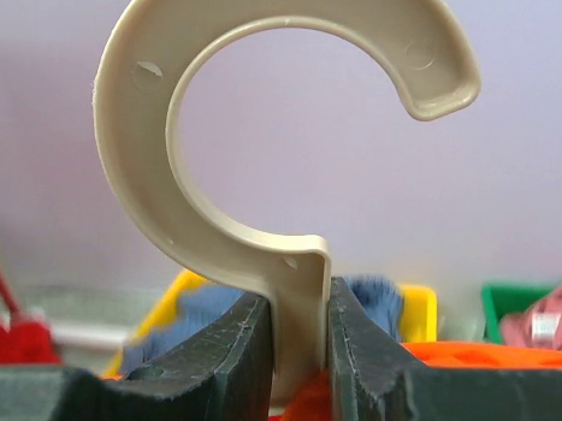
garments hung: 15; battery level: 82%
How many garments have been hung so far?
So far, 15 garments have been hung.
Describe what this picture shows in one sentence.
A black gripper is holding a beige plastic hook up close to the camera, with colorful blurred items in front of a pale wall behind it.
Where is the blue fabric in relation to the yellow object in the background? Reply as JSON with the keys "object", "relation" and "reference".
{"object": "blue fabric", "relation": "in", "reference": "yellow container"}
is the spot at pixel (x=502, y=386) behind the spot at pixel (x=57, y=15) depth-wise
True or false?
False
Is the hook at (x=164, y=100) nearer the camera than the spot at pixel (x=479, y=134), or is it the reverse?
hook at (x=164, y=100)
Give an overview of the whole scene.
A curved beige plastic hook fills much of the view, gripped between dark fingers at the bottom, with bright orange material beneath it. Behind it, out of focus, are a yellow container with blue fabric, a green container with something pink, and a red item on the left. A plain pale wall makes up the background.
